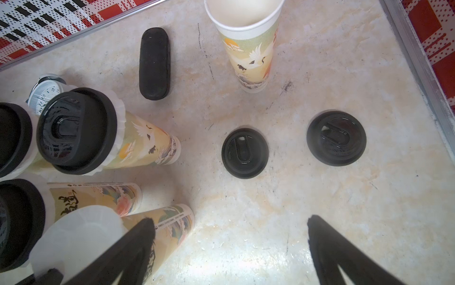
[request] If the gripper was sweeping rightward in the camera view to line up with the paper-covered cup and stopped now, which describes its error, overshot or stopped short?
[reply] Overshot.
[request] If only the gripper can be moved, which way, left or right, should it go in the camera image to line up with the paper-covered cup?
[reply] Left.
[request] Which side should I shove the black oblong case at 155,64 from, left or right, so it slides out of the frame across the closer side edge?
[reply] Right.
